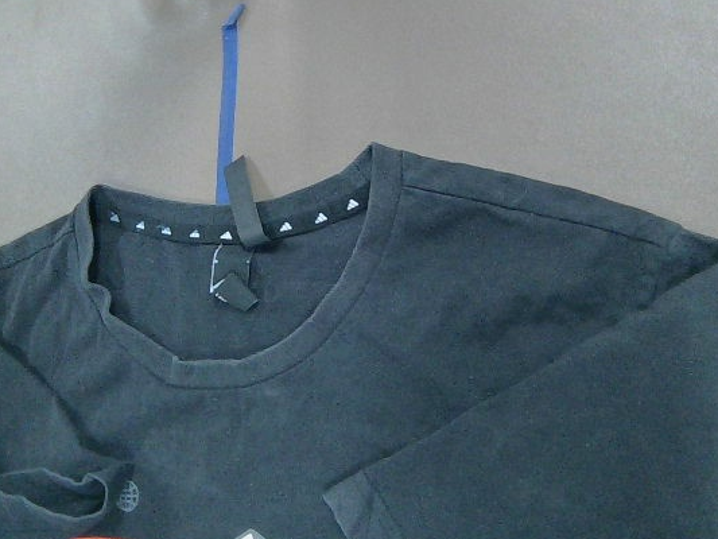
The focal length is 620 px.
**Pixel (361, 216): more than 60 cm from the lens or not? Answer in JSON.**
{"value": false}

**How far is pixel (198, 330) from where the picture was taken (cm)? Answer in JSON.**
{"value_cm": 35.1}

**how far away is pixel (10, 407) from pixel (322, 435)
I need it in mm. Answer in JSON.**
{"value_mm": 212}

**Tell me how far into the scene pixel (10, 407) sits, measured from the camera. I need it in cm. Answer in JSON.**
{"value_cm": 38.6}

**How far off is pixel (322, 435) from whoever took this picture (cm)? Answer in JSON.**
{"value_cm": 31.9}

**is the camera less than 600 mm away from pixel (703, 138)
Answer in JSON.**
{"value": true}

